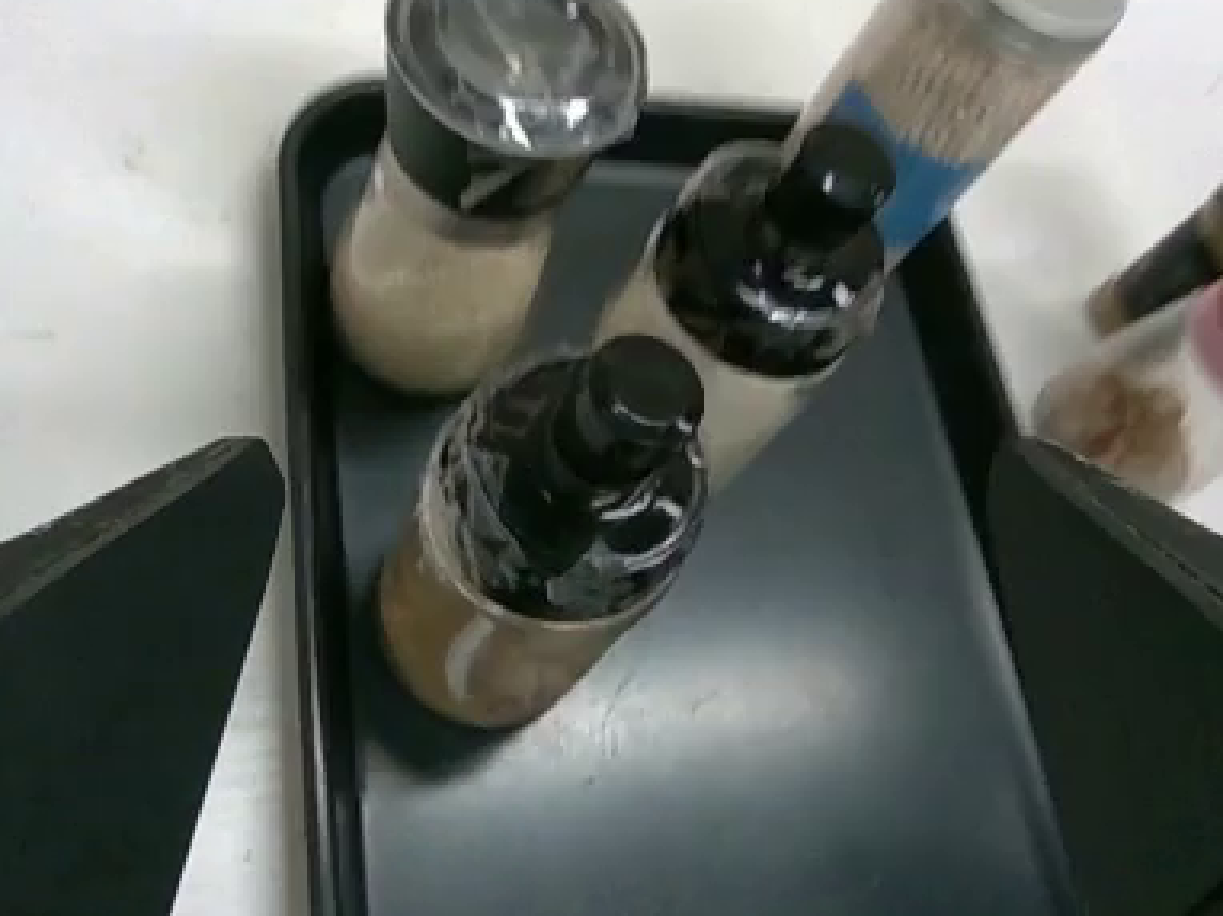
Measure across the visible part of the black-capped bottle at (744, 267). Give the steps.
Physical size ~ 5.8 cm
Edge pixels: (672, 202), (844, 356)
Size in the image = sqrt((844 - 672)**2 + (356 - 202)**2) = 231 px
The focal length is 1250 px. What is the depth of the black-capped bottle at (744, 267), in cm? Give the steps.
Distance from the camera = focal length * physical size / size in the image = 1250 * 5.8 / 231 = 31.4 cm
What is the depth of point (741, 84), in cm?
49.6
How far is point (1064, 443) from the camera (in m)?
0.451
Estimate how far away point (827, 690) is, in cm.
38.2
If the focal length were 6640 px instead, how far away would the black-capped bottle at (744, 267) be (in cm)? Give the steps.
Distance from the camera = focal length * physical size / size in the image = 6640 * 5.8 / 231 = 166.7 cm
